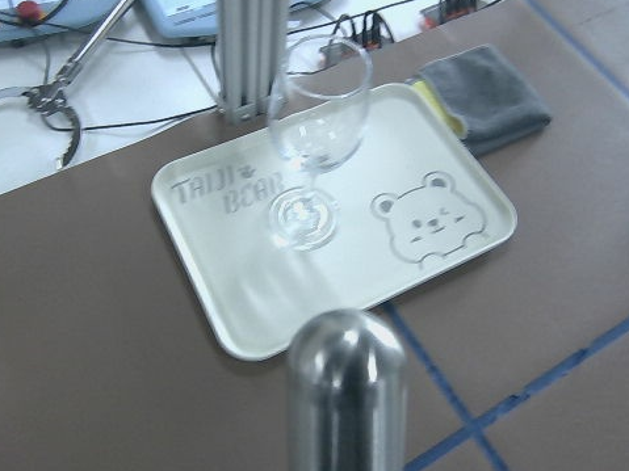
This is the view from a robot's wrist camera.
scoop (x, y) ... not in the image
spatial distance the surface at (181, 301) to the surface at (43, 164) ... 0.316 m
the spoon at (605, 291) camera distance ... not in view
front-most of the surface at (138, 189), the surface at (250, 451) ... the surface at (250, 451)
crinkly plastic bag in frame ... no
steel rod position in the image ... (347, 417)
